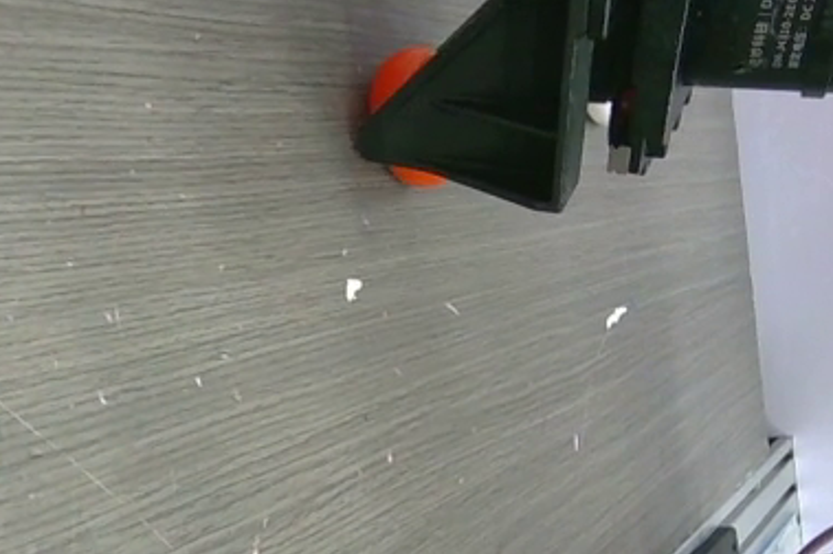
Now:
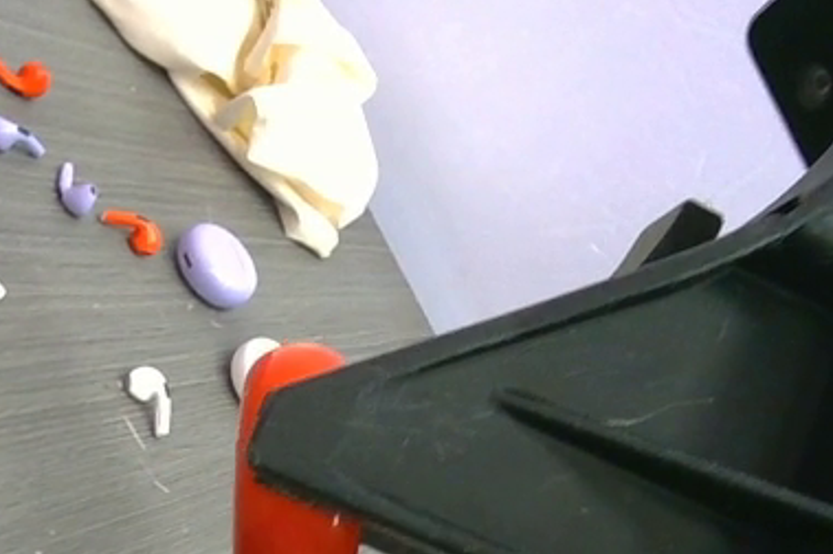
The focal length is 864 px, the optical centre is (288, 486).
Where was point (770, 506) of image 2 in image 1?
moved
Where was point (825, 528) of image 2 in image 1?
moved
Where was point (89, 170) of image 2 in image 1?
out of view
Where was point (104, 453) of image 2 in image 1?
hidden
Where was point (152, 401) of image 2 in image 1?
hidden
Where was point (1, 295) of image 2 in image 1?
out of view
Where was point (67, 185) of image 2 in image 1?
out of view
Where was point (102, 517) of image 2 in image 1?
hidden
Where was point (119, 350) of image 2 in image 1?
hidden
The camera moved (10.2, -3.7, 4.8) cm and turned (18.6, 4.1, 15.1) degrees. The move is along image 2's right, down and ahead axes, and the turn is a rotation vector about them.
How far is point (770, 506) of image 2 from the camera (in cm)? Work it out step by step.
Same point in image 1: it moved, so can't triangulate
Estimated depth ≈ 11.5 cm
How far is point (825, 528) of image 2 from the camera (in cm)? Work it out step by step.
Same point in image 1: it moved, so can't triangulate
Estimated depth ≈ 11.3 cm
